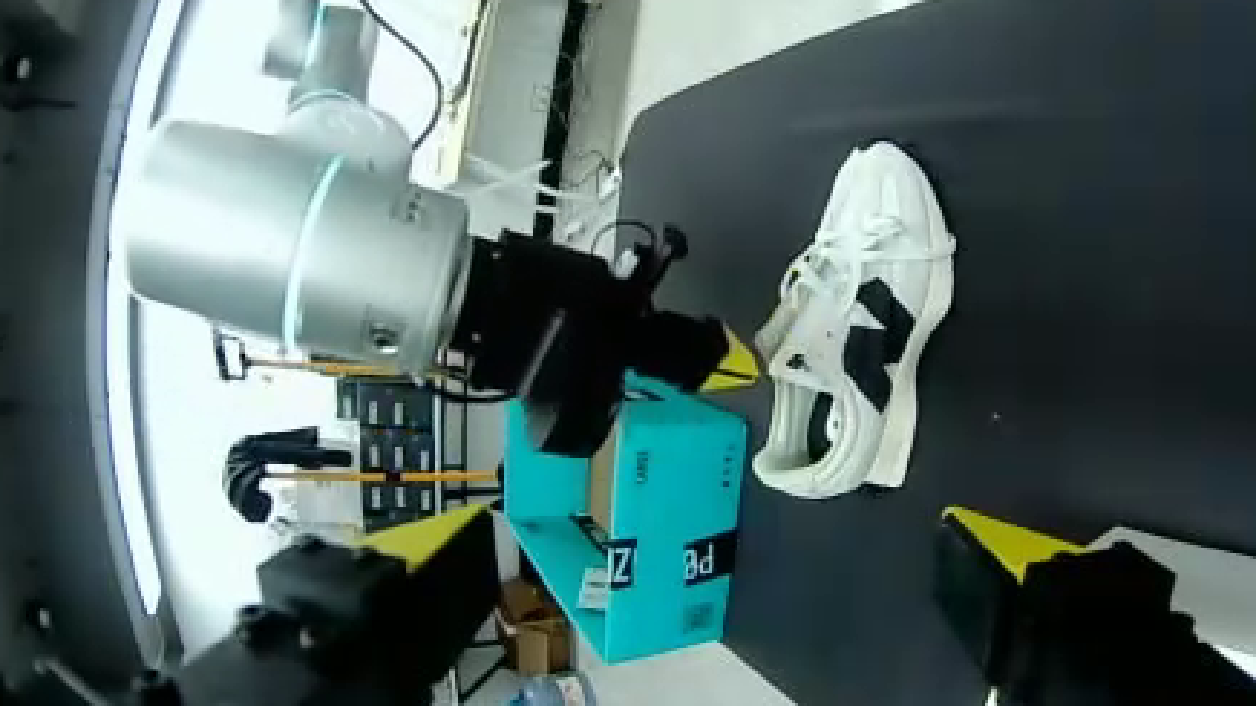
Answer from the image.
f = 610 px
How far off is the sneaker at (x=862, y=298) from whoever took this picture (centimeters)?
44.1 centimeters or so.
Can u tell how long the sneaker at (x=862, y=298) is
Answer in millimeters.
Looks like 280 millimeters.
